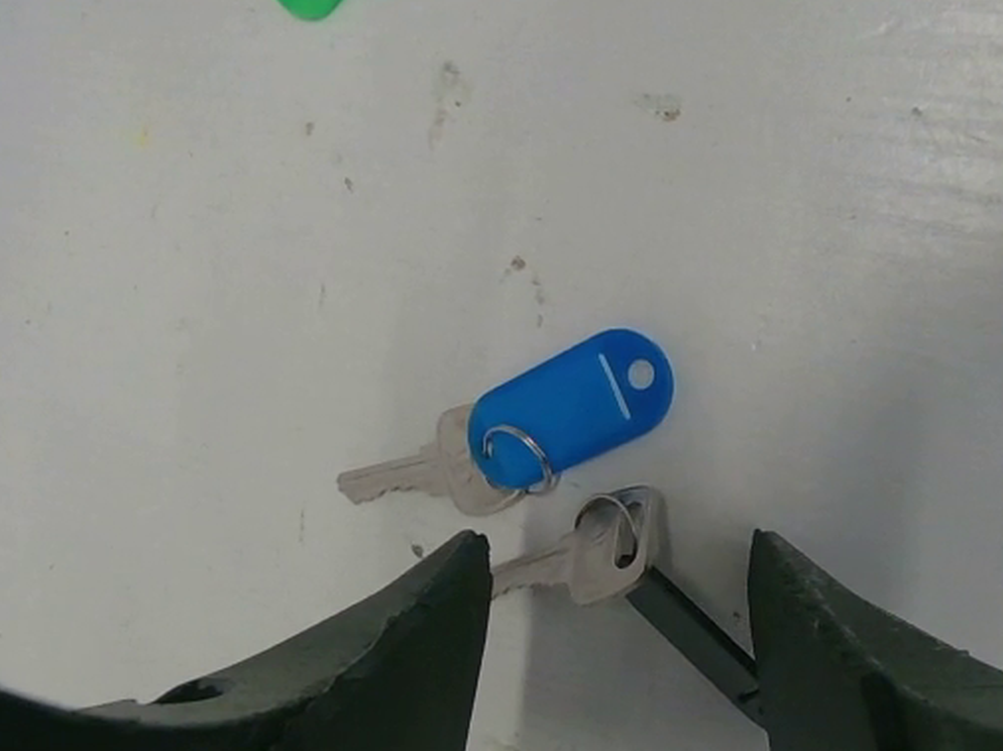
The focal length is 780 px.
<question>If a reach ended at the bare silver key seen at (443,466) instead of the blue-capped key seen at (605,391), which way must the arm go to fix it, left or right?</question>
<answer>Right.</answer>
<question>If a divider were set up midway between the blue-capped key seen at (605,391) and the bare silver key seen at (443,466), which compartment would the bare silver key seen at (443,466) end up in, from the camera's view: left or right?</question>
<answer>Left.</answer>
